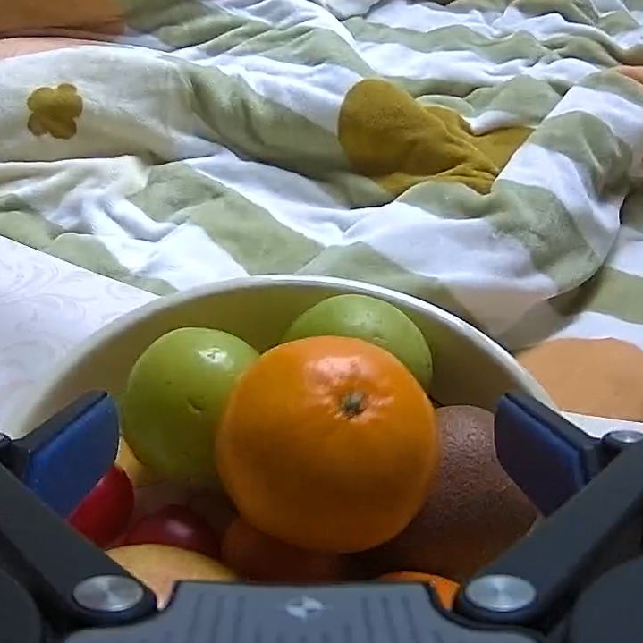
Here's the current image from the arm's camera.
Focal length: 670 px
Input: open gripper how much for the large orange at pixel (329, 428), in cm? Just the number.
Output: 5.5
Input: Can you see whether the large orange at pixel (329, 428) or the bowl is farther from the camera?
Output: bowl
